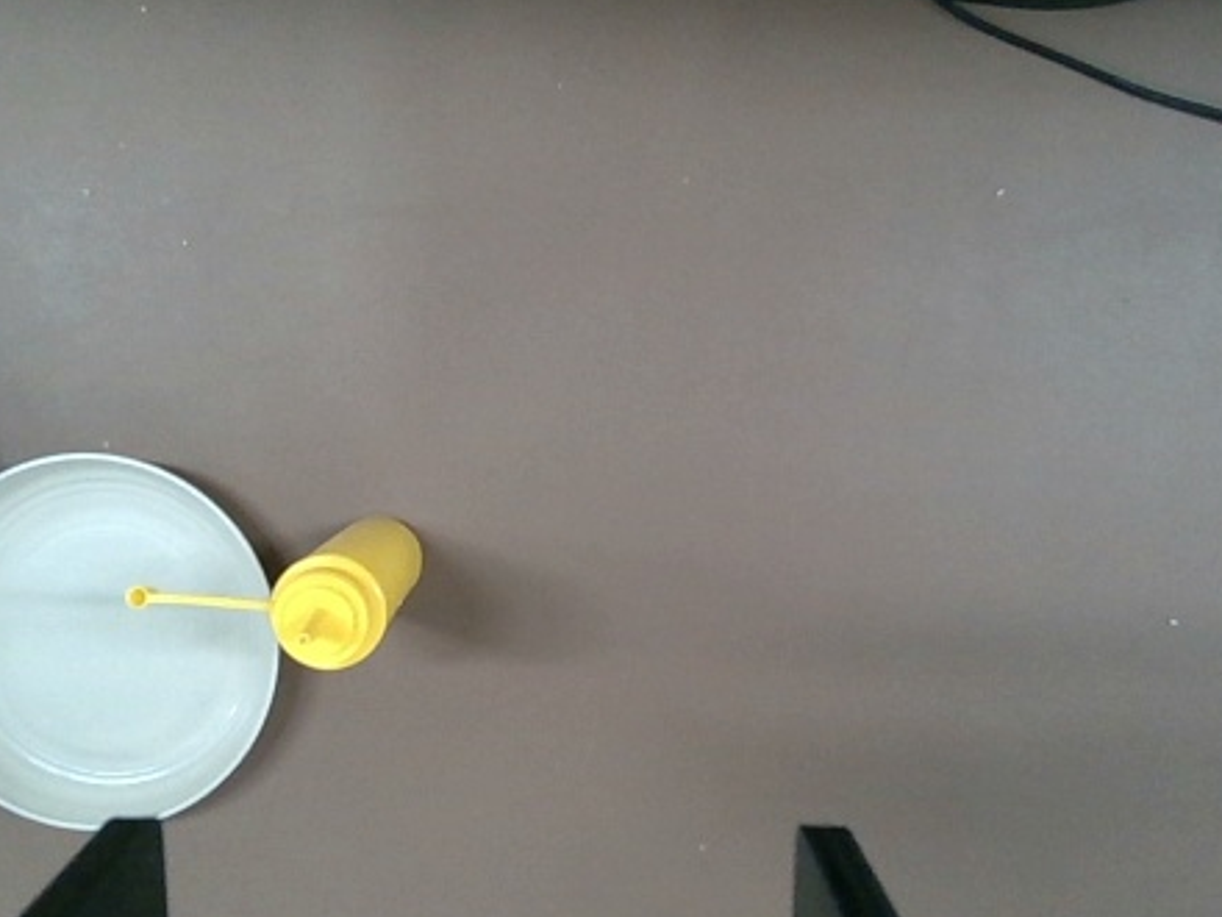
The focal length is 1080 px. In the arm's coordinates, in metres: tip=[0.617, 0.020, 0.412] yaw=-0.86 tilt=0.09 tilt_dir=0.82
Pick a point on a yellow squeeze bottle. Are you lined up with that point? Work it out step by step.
Yellow squeeze bottle: pixel (334, 607)
Where the gripper would land: (540, 549)
Offset right in the picture: about -0.080 m
Offset up in the picture: about -0.006 m
Picture right, in the arm's axes = (cos(yaw), sin(yaw)) = (cos(-0.86), sin(-0.86)) = (0.652, -0.758)
Picture up, in the arm's axes = (-sin(yaw), cos(yaw)) = (0.758, 0.652)
Move = offset right * picture right + offset up * picture up = -0.080 * (0.652, -0.758) + (-0.006) * (0.758, 0.652) = (-0.057, 0.057) m
New position = tip + move = (0.617, 0.020) + (-0.057, 0.057) = (0.560, 0.077) m
Length of the move = sqrt((-0.057)^2 + 0.057^2) = 0.081 m
Lined up (within 0.02 m)? 0.081 >= 0.02, so no
